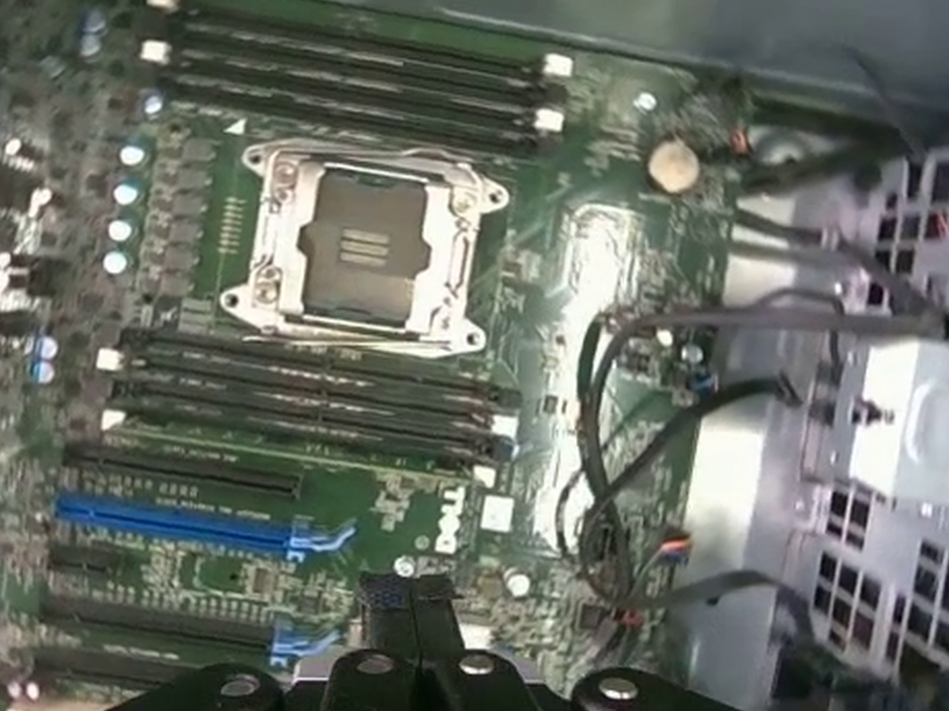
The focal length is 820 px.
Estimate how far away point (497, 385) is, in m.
0.32
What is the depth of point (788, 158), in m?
0.34
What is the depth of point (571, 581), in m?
0.32
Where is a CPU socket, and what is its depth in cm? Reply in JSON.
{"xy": [362, 253], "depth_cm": 31.3}
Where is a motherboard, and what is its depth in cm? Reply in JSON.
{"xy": [284, 253], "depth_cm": 30.8}
